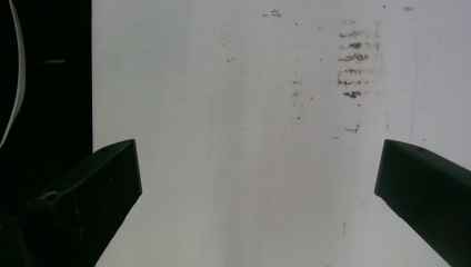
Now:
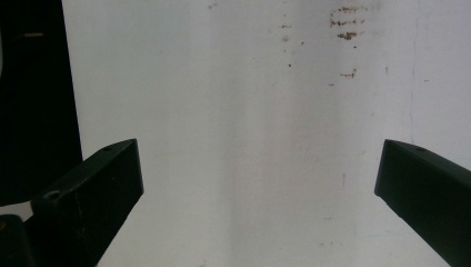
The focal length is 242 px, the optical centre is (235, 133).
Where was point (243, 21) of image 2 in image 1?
[258, 75]
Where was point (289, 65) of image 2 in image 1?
[298, 117]
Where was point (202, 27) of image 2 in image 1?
[219, 78]
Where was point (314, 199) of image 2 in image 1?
[315, 246]
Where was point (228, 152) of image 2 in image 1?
[235, 196]
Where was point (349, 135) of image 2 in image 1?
[351, 186]
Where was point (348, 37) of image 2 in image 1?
[353, 95]
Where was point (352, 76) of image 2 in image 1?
[356, 131]
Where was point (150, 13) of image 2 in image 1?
[172, 63]
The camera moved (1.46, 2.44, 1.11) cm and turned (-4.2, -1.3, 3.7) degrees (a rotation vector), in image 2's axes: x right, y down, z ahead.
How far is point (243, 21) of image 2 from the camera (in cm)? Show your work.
In image 1: (258, 75)
Lens distortion: small
Without the rotation = (258, 75) rotated by (4.2, 1.3, -3.7) degrees = (260, 54)
Disparity in y = 54 - 21 = 33 px
Pixels from centre = 54 - 133 = -79 px
Depth = (focal length · move down - pixels from centre · move ahead) / disparity = (242 · 2.44 - (-79) · 1.11) / 33 = (590.48 - (-87.69)) / 33 = 678.17 / 33 = 20.6 cm
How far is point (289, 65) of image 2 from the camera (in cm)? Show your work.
In image 1: (298, 117)
Lens distortion: small
Without the rotation = (298, 117) rotated by (4.2, 1.3, -3.7) degrees = (303, 95)
Disparity in y = 95 - 65 = 30 px
Pixels from centre = 95 - 133 = -38 px
Depth = (focal length · move down - pixels from centre · move ahead) / disparity = (242 · 2.44 - (-38) · 1.11) / 30 = (590.48 - (-42.18)) / 30 = 632.66 / 30 = 21.1 cm
